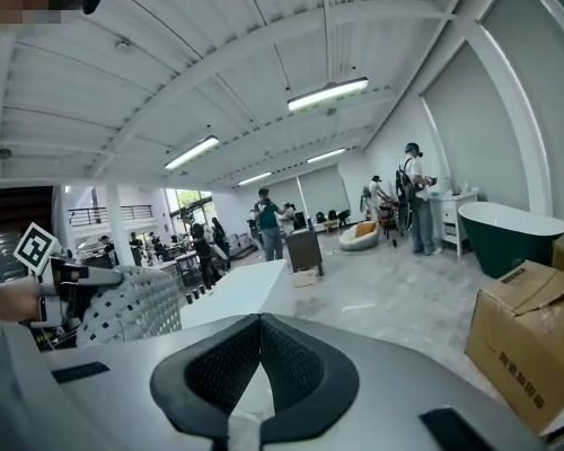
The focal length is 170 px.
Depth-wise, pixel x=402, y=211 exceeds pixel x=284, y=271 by 0.50 m.
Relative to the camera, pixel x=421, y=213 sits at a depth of 2.26 m.
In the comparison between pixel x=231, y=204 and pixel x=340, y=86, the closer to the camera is pixel x=340, y=86.
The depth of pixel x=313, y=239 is 2.74 m.
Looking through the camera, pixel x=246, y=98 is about 2.21 m away.
